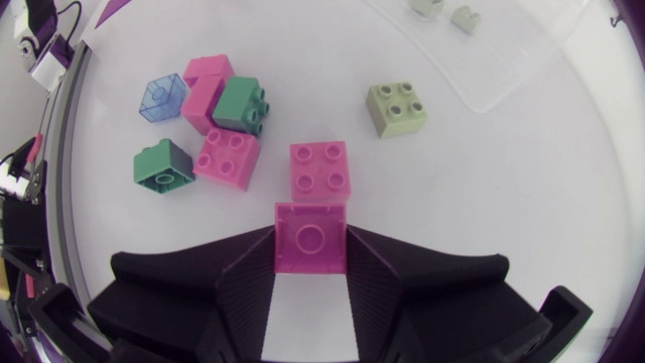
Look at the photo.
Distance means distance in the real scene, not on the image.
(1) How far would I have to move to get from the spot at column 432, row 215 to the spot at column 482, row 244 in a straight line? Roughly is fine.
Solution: 48 millimetres
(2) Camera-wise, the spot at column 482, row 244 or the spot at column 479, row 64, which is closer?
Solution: the spot at column 482, row 244
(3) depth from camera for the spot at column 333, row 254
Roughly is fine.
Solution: 95 millimetres
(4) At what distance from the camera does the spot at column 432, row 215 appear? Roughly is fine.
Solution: 131 millimetres
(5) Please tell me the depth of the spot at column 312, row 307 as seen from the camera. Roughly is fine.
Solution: 116 millimetres
